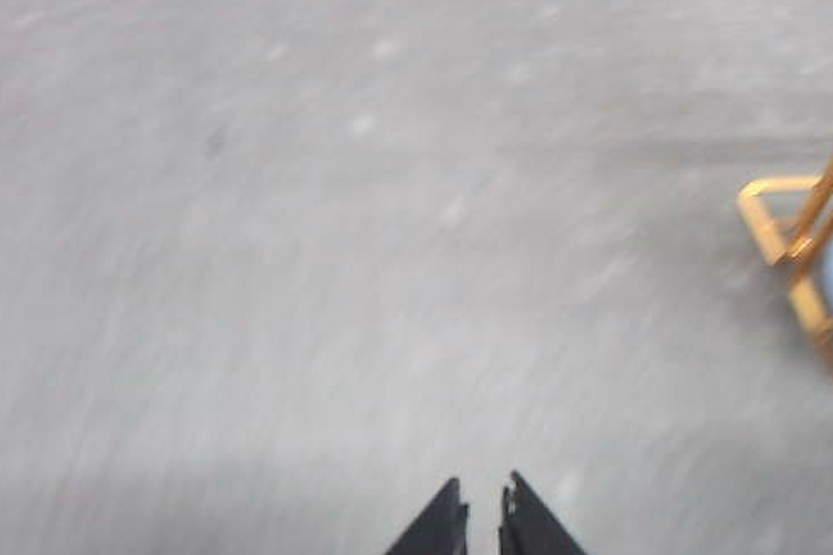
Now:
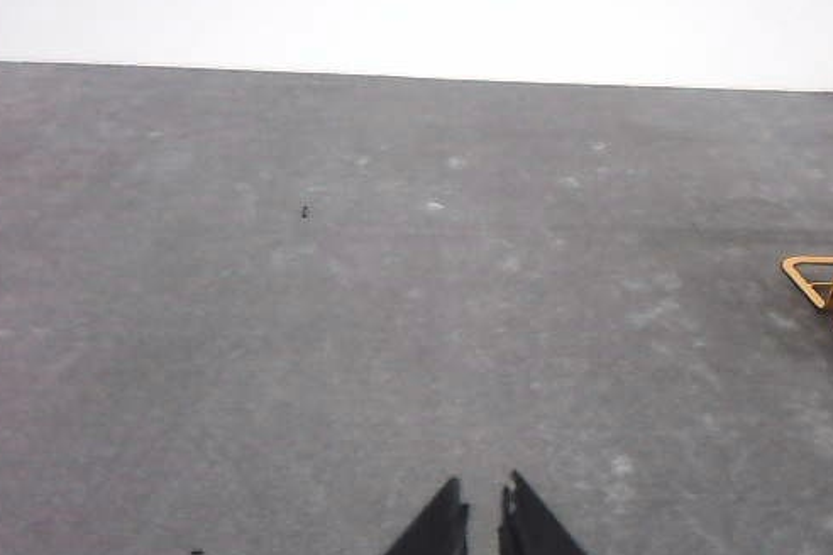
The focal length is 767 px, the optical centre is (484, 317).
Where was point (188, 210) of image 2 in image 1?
[81, 148]
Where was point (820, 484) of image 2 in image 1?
[758, 496]
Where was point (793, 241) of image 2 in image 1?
[754, 157]
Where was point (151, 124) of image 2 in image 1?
[18, 3]
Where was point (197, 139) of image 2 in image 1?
[76, 25]
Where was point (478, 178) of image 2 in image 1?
[412, 74]
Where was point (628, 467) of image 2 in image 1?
[576, 491]
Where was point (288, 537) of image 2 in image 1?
out of view
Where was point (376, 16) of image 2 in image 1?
out of view
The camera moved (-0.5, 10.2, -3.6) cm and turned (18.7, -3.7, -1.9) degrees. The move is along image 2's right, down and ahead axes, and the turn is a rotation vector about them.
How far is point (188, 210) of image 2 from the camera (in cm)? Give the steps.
Same point in image 1: (81, 148)
Lens distortion: small
With the camera's turn undone = (81, 148) rotated by (-18.7, 3.7, 1.9) degrees = (151, 391)
Parallax in y = 391 - 210 = 181 px
Pixels from centre = 391 - 317 = 74 px
Depth = (focal length * move down - pixels from centre * move ahead) / parallax = (767 * 10.2 - 74 * (-3.6)) / 181 = (7823.4 - (-266.4)) / 181 = 8089.8 / 181 = 44.7 cm
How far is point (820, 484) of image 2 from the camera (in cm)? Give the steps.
Same point in image 1: (758, 496)
Lens distortion: small
With the camera's turn undone = (758, 496) rotated by (-18.7, 3.7, 1.9) degrees = (850, 816)
Parallax in y = 816 - 484 = 332 px
Pixels from centre = 816 - 317 = 499 px
Depth = (focal length * move down - pixels from centre * move ahead) / parallax = (767 * 10.2 - 499 * (-3.6)) / 332 = (7823.4 - (-1796.4)) / 332 = 9619.8 / 332 = 29.0 cm
